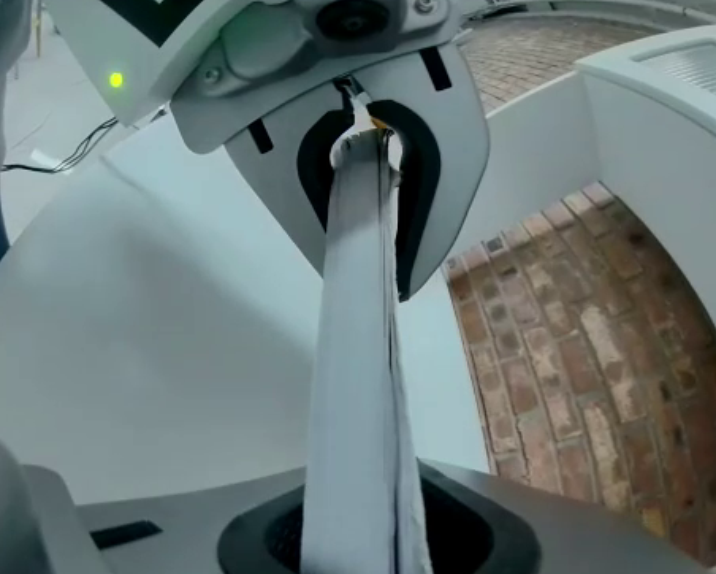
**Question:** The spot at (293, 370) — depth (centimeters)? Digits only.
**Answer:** 23.0

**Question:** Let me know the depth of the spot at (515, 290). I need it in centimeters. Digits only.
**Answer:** 49.9

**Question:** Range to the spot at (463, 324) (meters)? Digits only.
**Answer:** 0.565

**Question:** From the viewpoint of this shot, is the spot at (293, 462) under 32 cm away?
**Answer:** yes

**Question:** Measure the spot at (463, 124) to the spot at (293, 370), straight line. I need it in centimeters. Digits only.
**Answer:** 23.2

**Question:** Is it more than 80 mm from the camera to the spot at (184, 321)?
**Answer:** yes

